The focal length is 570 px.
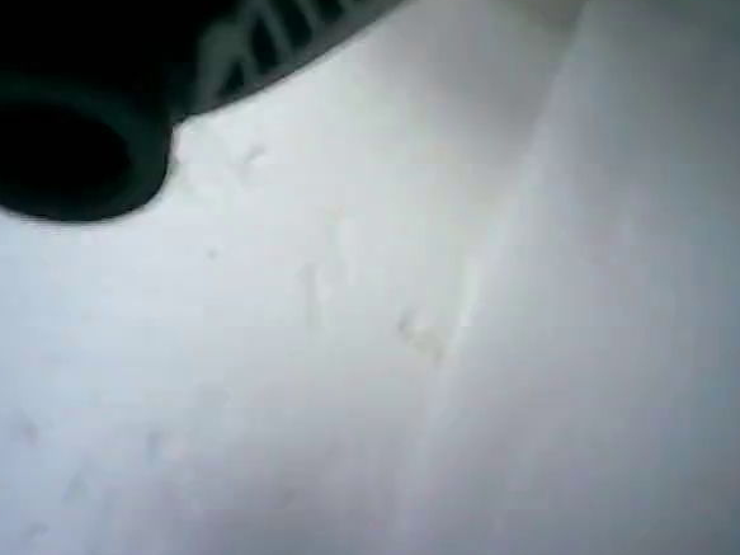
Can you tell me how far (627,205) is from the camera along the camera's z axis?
24.2cm

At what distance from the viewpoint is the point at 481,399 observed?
0.242 m

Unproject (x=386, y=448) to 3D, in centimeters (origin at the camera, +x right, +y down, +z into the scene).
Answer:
(0.7, 7.0, 23.7)

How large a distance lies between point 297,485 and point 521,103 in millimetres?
176

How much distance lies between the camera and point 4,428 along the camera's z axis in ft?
0.691

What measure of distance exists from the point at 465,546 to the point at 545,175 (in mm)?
159

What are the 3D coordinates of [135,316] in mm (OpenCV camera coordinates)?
(-88, 15, 214)

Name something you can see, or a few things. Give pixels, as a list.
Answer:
- black sleeve (61, 147)

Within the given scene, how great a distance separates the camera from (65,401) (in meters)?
0.213

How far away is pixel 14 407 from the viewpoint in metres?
0.210

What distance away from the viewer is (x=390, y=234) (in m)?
0.227

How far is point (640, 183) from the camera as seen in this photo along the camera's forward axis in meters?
0.242

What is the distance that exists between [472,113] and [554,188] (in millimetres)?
45

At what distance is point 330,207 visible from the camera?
0.726 ft

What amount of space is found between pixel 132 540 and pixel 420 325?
14.0cm
